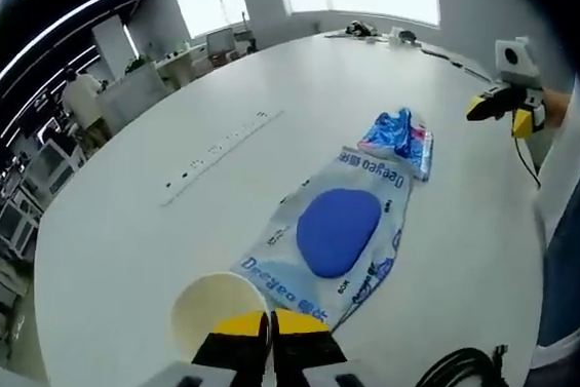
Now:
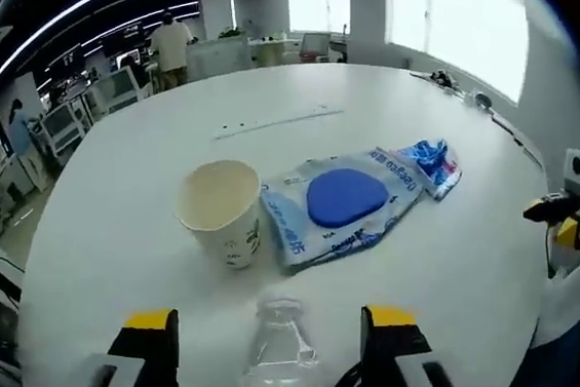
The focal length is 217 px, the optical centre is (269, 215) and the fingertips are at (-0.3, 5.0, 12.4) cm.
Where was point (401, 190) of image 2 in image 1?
[391, 190]
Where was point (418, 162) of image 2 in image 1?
[395, 150]
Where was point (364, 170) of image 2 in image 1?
[345, 185]
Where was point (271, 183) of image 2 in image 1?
[256, 252]
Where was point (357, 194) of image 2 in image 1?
[350, 219]
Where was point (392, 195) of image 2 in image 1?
[384, 202]
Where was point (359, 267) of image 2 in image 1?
[387, 306]
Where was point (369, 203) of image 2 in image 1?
[367, 226]
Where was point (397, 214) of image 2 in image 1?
[399, 224]
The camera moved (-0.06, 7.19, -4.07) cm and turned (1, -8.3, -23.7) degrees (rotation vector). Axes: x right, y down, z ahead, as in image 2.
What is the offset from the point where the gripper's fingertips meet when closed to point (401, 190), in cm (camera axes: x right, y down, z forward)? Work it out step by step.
In image 1: (391, 190)
Lens distortion: too large to triangulate
Depth by eye ≈ 23.9 cm
Right of the camera ≈ 16.9 cm
Down from the camera ≈ -3.1 cm
Offset = (right, down, depth) − fingertips = (16.9, -3.1, 23.9) − (-0.3, 5.0, 12.4) = (17.2, -8.1, 11.5) cm
Between the fingers? no
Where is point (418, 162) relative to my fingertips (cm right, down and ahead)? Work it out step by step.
In image 1: (395, 150)
Lens distortion: too large to triangulate
Depth by eye ≈ 24.2 cm
Right of the camera ≈ 20.5 cm
Down from the camera ≈ -7.2 cm
Offset = (right, down, depth) − fingertips = (20.5, -7.2, 24.2) − (-0.3, 5.0, 12.4) = (20.8, -12.2, 11.8) cm
Between the fingers? no
